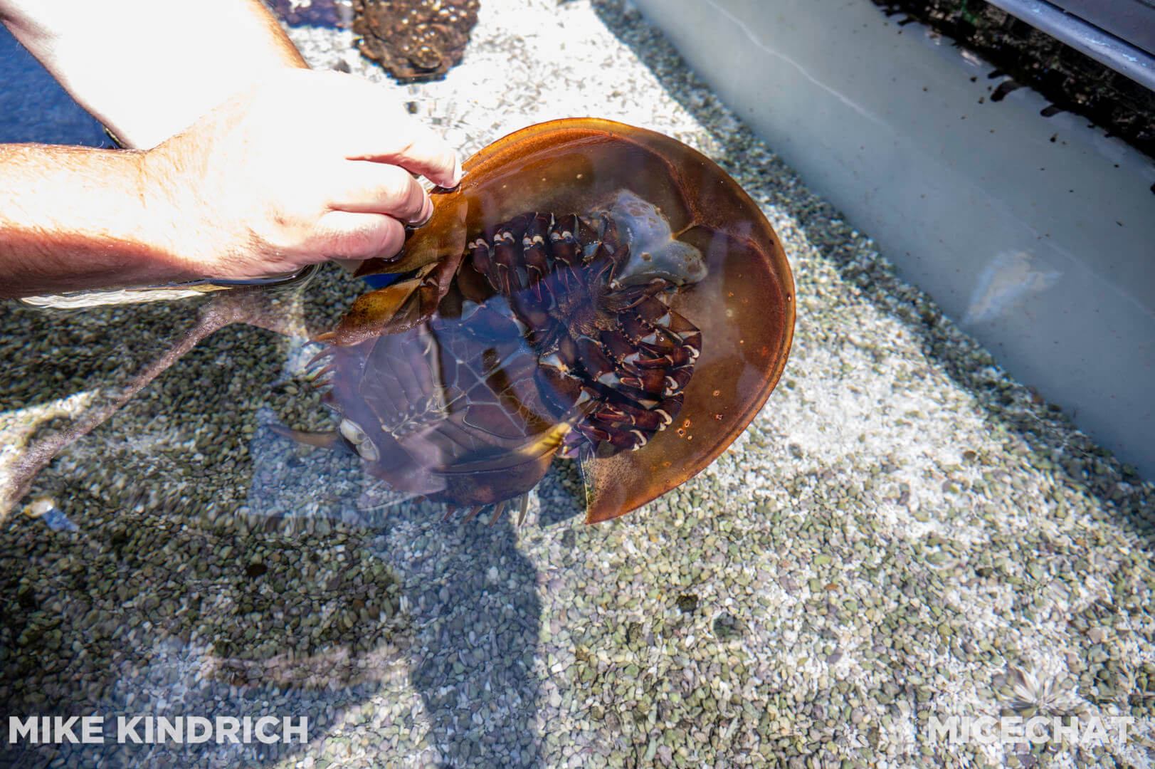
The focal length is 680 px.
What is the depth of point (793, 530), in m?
0.39
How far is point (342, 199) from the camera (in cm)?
27.8
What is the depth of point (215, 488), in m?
0.35
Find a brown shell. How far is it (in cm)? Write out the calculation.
Location: (713, 302)
Opposite edges: (463, 181), (778, 375)
Apparent size = √((778 - 463)² + (375 - 181)²) = 370 px
Physical size ≈ 18.5 cm
Depth = focal length × physical size / apparent size = 680 × 18.5 / 370 = 34.0 cm
